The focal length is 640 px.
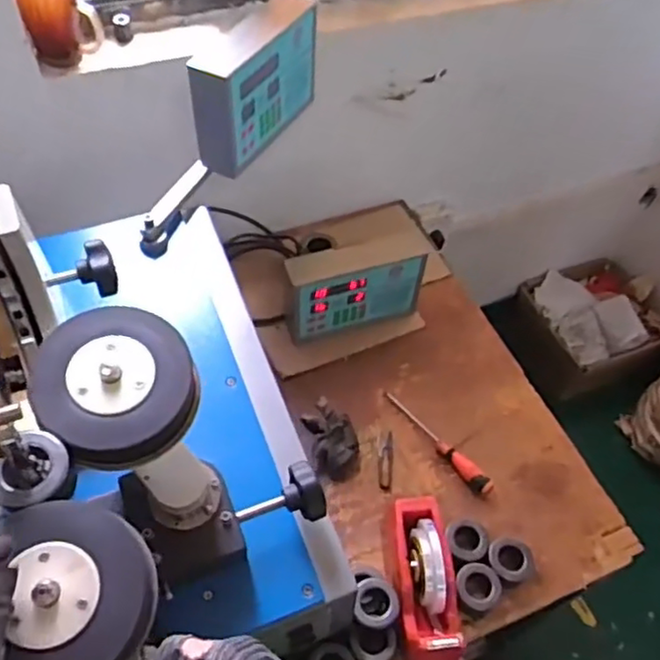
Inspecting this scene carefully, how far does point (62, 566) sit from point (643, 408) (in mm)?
1553

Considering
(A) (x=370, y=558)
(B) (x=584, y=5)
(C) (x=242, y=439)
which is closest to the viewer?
(C) (x=242, y=439)

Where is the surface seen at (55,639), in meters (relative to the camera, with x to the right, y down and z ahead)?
(-0.189, 0.213, 0.439)

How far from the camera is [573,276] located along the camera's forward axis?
6.043 ft

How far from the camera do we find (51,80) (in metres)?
0.886

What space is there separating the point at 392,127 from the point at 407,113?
0.116ft

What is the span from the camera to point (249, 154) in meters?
0.891

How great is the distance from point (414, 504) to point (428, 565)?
103 mm

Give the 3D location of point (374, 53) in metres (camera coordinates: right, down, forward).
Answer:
(0.069, -0.433, 1.023)

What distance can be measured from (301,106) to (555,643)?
1229mm

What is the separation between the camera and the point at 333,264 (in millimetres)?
1022

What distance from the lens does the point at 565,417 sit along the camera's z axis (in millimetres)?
1798

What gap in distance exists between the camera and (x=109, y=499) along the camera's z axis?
0.648 metres

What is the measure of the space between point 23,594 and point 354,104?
0.886m

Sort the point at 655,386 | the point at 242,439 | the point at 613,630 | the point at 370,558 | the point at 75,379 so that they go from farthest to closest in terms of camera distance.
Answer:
the point at 655,386, the point at 613,630, the point at 370,558, the point at 242,439, the point at 75,379

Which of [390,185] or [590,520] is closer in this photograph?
[590,520]

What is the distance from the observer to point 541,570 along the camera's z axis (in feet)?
2.987

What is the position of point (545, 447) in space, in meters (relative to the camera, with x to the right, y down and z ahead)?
(0.338, 0.184, 1.006)

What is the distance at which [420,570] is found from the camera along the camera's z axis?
2.634 feet

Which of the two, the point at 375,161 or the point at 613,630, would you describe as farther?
the point at 613,630

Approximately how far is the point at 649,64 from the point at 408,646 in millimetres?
1238

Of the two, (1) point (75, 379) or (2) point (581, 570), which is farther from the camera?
(2) point (581, 570)

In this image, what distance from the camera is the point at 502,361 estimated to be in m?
1.095
